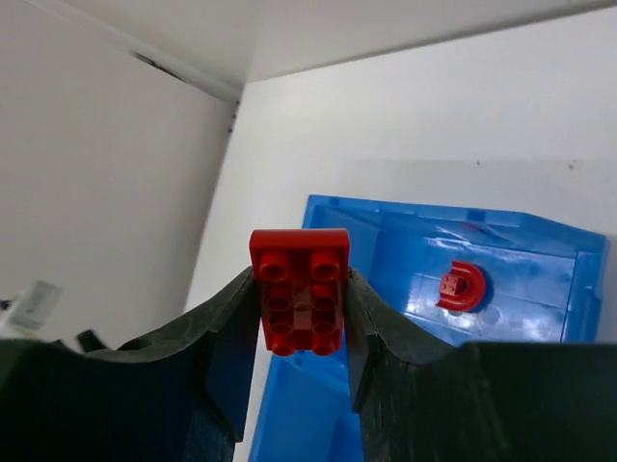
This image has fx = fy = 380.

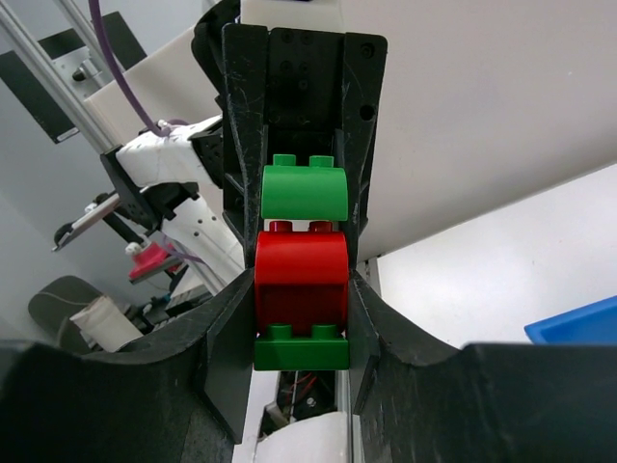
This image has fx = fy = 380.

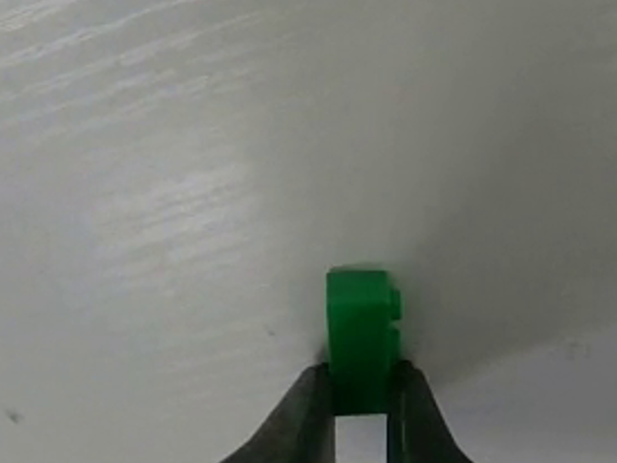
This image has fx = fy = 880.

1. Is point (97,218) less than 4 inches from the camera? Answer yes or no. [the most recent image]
no
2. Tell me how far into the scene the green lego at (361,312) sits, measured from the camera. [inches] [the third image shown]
5.3 inches, roughly.
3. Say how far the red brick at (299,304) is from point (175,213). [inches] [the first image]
About 25.8 inches, straight-line.
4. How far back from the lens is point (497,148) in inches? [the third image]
Estimated at 4.8 inches.
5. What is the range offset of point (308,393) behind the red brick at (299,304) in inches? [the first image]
10.0 inches behind.
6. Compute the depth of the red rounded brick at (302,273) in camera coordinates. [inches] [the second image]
It's roughly 5.1 inches from the lens.
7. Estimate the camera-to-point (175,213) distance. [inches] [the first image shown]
28.9 inches, roughly.
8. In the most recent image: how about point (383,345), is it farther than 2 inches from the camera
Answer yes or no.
yes
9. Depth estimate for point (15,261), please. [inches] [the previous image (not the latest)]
It's 89.8 inches away.
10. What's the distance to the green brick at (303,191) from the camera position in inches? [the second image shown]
The green brick at (303,191) sits about 5.6 inches away.
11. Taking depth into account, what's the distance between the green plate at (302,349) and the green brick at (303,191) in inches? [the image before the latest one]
About 2.2 inches.
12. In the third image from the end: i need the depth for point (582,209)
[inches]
It's 12.2 inches away.
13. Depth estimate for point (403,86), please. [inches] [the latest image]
4.7 inches.
